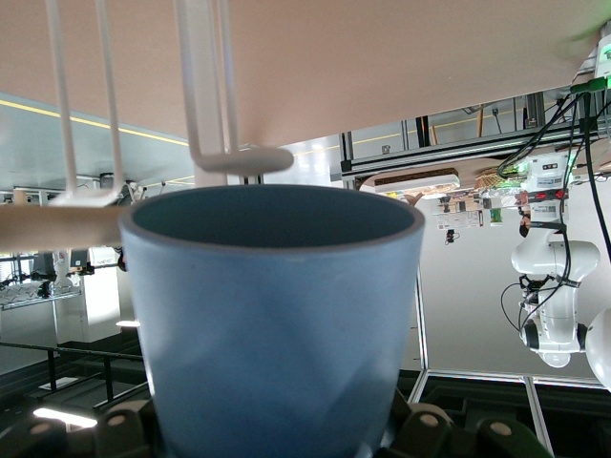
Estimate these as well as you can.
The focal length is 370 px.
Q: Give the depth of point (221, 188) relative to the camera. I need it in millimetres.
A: Its depth is about 122 mm.
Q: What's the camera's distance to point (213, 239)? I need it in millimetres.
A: 125 mm or so.
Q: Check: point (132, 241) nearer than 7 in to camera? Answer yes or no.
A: yes
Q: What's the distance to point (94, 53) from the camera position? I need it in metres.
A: Somewhere near 0.327 m.
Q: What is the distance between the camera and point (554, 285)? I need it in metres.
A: Point (554, 285) sits about 1.205 m away.
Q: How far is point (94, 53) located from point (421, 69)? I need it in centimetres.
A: Close to 34.4 cm.
